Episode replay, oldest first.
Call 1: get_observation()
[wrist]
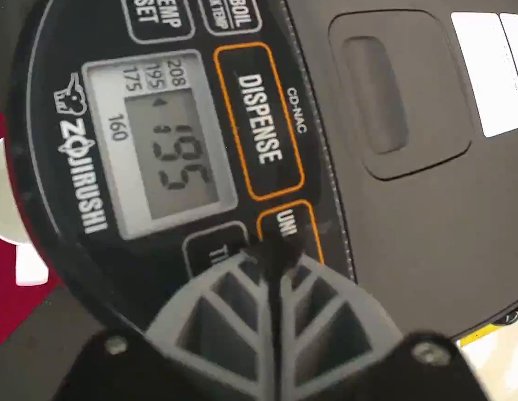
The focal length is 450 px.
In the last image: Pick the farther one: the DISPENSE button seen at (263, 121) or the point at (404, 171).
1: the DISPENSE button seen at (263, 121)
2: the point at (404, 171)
2: the point at (404, 171)
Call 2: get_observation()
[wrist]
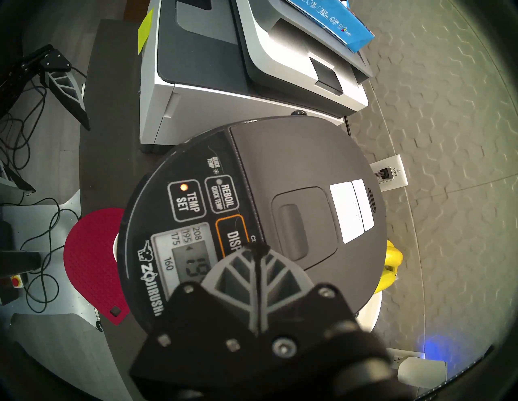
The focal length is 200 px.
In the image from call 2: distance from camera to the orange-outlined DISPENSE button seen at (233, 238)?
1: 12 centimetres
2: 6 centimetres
1: 12 centimetres
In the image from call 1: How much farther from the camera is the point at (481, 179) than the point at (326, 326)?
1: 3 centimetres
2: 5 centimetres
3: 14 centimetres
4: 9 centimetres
4: 9 centimetres
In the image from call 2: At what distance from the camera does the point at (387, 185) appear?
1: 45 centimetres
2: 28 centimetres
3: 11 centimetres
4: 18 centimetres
1: 45 centimetres
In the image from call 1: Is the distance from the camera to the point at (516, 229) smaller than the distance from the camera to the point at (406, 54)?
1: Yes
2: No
2: No
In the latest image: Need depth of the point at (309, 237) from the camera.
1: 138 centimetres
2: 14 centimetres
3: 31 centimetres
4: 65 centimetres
2: 14 centimetres
